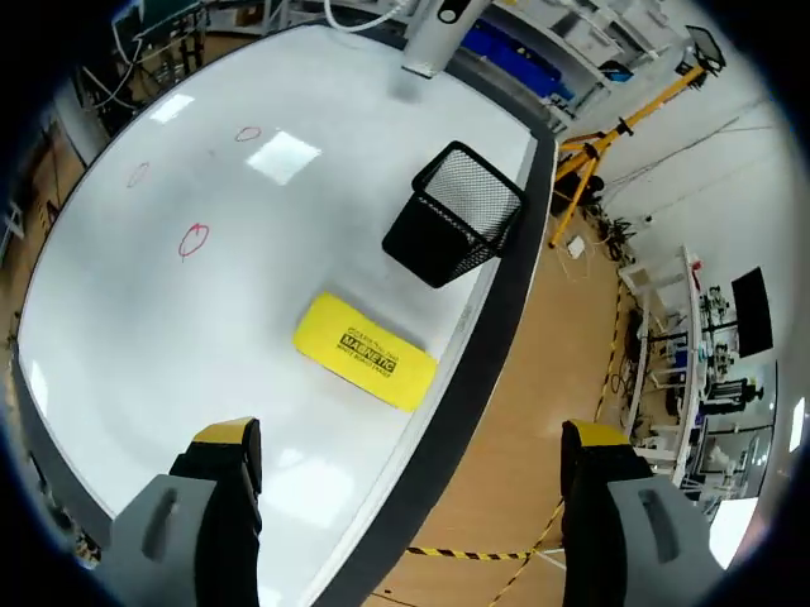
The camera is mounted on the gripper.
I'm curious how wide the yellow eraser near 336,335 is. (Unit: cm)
4.6 cm.
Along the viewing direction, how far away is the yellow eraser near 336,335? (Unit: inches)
7.4 in.
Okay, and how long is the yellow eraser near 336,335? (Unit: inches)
4.3 in.
